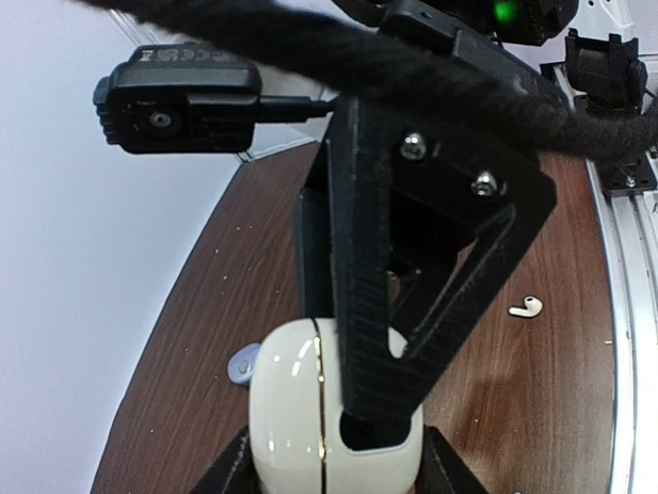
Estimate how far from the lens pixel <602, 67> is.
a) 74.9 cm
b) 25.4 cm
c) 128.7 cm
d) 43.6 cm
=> b
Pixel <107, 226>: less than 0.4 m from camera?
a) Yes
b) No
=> b
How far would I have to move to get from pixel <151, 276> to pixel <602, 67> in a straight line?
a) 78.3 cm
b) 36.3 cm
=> a
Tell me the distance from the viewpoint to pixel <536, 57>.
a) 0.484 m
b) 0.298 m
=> a
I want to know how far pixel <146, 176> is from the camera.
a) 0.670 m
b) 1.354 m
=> a
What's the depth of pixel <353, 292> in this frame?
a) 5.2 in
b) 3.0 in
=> b
